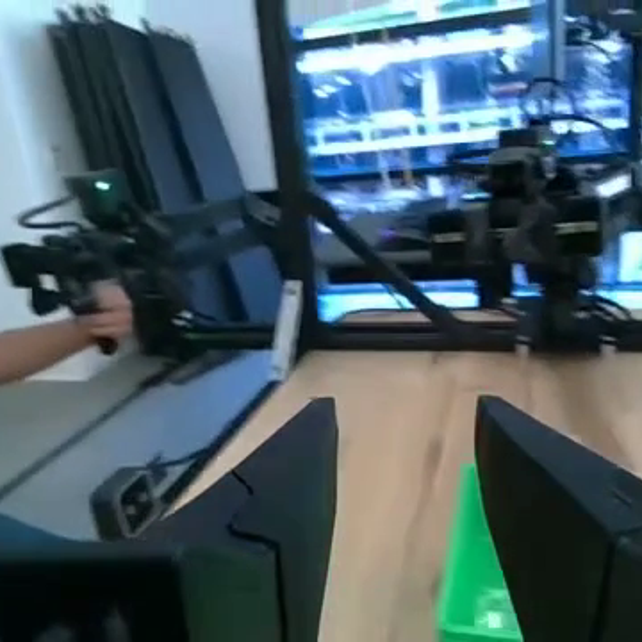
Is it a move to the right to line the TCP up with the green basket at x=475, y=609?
Yep.
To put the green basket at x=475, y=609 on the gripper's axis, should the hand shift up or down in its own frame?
Move the gripper down.
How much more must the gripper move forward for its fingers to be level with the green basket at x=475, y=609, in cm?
19.3 centimetres more.
